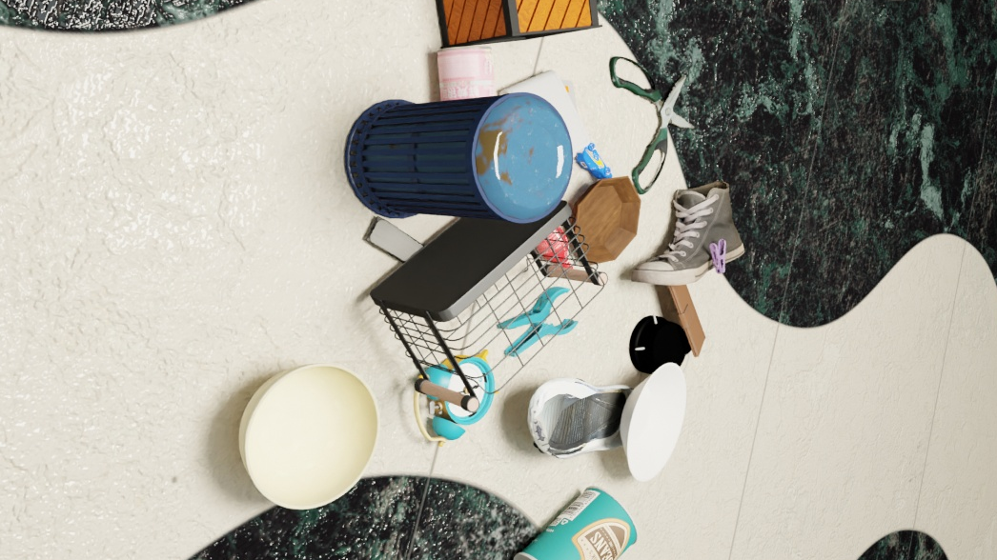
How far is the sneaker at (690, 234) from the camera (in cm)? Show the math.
Opposite edges: (727, 184), (633, 280)
Real size parallel to the image plane ~ 20.1 cm
Size in pixels = sqrt((727 - 633)**2 + (280 - 184)**2) = 134 px
Focal length ~ 870 px
Distance = focal length * real size / size in pixels = 870 * 20.1 / 134 = 130.5 cm
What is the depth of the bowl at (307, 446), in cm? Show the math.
Opposite edges: (307, 365), (307, 509)
Real size parallel to the image plane ~ 15.3 cm
Size in pixels = 509 - 365 = 144 px
Distance = focal length * real size / size in pixels = 870 * 15.3 / 144 = 92.4 cm
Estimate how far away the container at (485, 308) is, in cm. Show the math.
Opposite edges: (370, 290), (602, 290)
Real size parallel to the image plane ~ 26.8 cm
Size in pixels = 602 - 370 = 232 px
Distance = focal length * real size / size in pixels = 870 * 26.8 / 232 = 100.5 cm
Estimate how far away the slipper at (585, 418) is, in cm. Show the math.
Opposite edges: (526, 418), (621, 418)
Real size parallel to the image plane ~ 13.0 cm
Size in pixels = 621 - 526 = 95 px
Distance = focal length * real size / size in pixels = 870 * 13.0 / 95 = 119.1 cm
